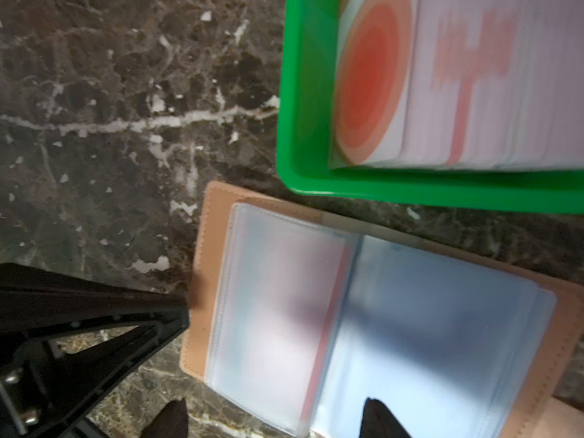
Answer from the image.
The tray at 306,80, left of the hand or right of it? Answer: Right.
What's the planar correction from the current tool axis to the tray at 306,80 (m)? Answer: Right 0.012 m; up 0.088 m.
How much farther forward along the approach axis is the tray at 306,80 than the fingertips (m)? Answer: 0.062 m.
